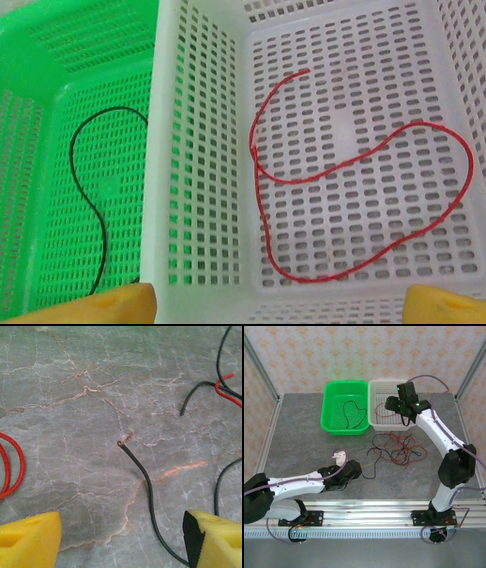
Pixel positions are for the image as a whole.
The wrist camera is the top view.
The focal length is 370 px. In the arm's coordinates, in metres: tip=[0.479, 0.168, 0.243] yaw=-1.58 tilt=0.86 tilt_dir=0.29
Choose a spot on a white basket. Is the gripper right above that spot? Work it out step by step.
White basket: at (164, 131)
Going straight down, the gripper lands at: (366, 302)
Gap right in the image ≈ -0.130 m
Gap up in the image ≈ 0.119 m
Image right, in the arm's axes = (cos(yaw), sin(yaw)) = (cos(-1.58), sin(-1.58)) = (-0.009, -1.000)
Image up, in the arm's axes = (-sin(yaw), cos(yaw)) = (1.000, -0.009)
Move = gap right × image right + gap up × image up = -0.130 × (-0.009, -1.000) + 0.119 × (1.000, -0.009) = (0.120, 0.129) m
Target = tip + move = (0.479, 0.168) + (0.120, 0.129) = (0.599, 0.297) m
Length of the move = √(0.120² + 0.129²) = 0.176 m
Lined up (within 0.02 m)? 0.176 ≥ 0.02, so no
